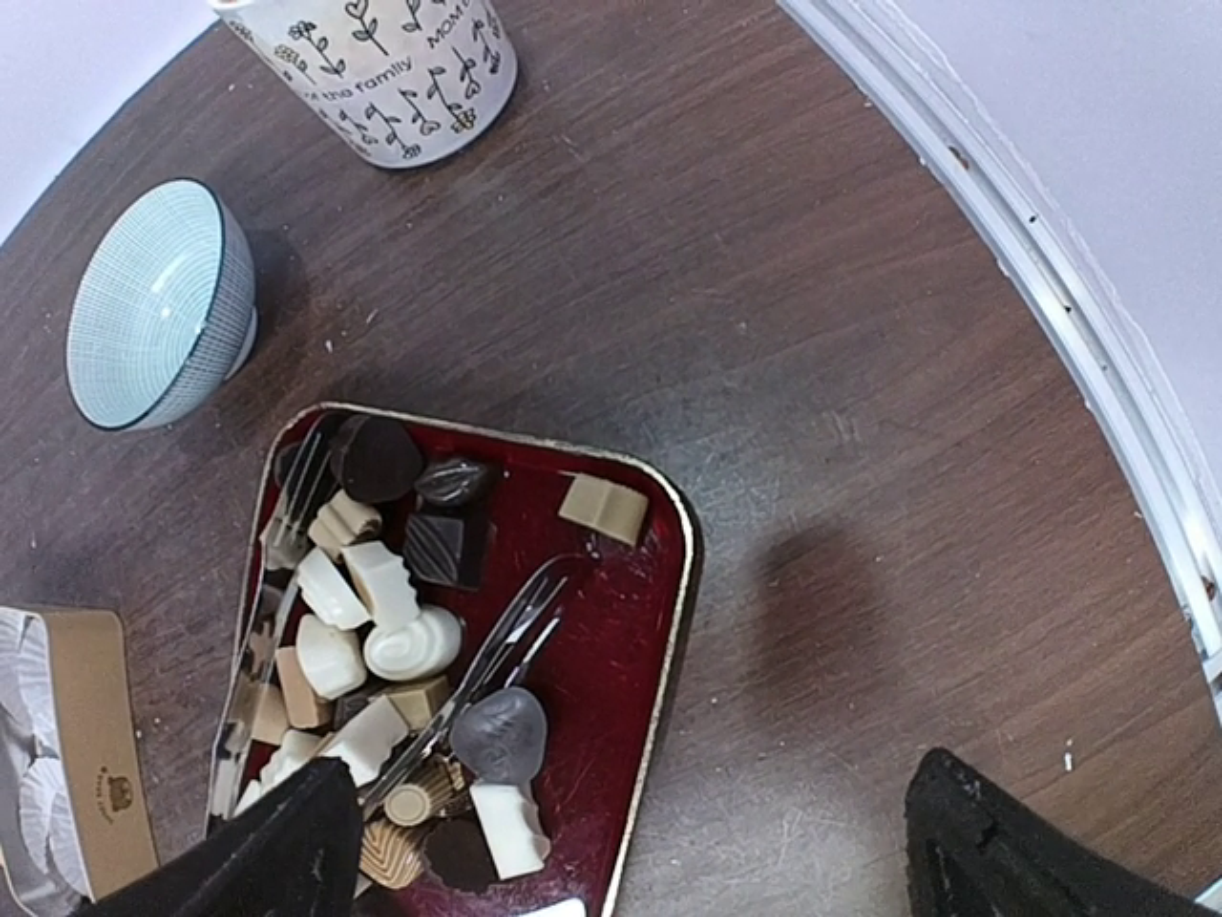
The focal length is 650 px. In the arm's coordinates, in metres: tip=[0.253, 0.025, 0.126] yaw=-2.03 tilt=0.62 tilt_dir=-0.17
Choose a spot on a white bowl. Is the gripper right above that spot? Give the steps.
White bowl: at (163, 323)
Where the gripper would land: (701, 679)
Gap right in the image ≈ -0.245 m
Gap up in the image ≈ 0.149 m
Image right, in the arm's axes = (cos(yaw), sin(yaw)) = (cos(-2.03), sin(-2.03)) = (-0.443, -0.896)
Image up, in the arm's axes = (-sin(yaw), cos(yaw)) = (0.896, -0.443)
Move = gap right × image right + gap up × image up = -0.245 × (-0.443, -0.896) + 0.149 × (0.896, -0.443) = (0.242, 0.154) m
Goal = tip + move = (0.253, 0.025) + (0.242, 0.154) = (0.495, 0.179) m
Distance to move = √(0.242² + 0.154²) = 0.287 m
Lined up (within 0.02 m)? 0.287 ≥ 0.02, so no
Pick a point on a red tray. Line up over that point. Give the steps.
Red tray: at (600, 677)
Where the gripper would land: (701, 679)
Gap right in the image ≈ -0.033 m
Gap up in the image ≈ 0.001 m
Image right, in the arm's axes = (cos(yaw), sin(yaw)) = (cos(-2.03), sin(-2.03)) = (-0.443, -0.896)
Image up, in the arm's axes = (-sin(yaw), cos(yaw)) = (0.896, -0.443)
Move = gap right × image right + gap up × image up = -0.033 × (-0.443, -0.896) + 0.001 × (0.896, -0.443) = (0.016, 0.029) m
Goal = tip + move = (0.253, 0.025) + (0.016, 0.029) = (0.269, 0.054) m
Distance to move = √(0.016² + 0.029²) = 0.033 m
Lined up already (within 0.02 m)? 0.033 ≥ 0.02, so no
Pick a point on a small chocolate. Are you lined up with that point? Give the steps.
Small chocolate: at (375, 453)
Where the gripper would land: (701, 679)
Gap right in the image ≈ -0.109 m
Gap up in the image ≈ 0.078 m
Image right, in the arm's axes = (cos(yaw), sin(yaw)) = (cos(-2.03), sin(-2.03)) = (-0.443, -0.896)
Image up, in the arm's axes = (-sin(yaw), cos(yaw)) = (0.896, -0.443)
Move = gap right × image right + gap up × image up = -0.109 × (-0.443, -0.896) + 0.078 × (0.896, -0.443) = (0.118, 0.063) m
Goal = tip + move = (0.253, 0.025) + (0.118, 0.063) = (0.371, 0.088) m
Distance to move = √(0.118² + 0.063²) = 0.134 m
Lined up (within 0.02 m)? 0.134 ≥ 0.02, so no
